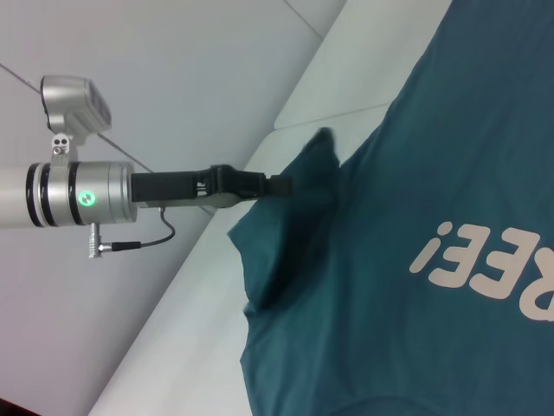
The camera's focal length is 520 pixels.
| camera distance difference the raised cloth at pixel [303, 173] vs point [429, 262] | 153 mm |
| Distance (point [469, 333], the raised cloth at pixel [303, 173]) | 272 mm |
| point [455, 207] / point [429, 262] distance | 52 mm |
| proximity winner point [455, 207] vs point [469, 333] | point [469, 333] |
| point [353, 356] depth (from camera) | 430 mm |
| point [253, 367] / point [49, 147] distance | 490 mm |
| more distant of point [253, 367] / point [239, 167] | point [239, 167] |
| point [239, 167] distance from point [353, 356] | 548 mm |
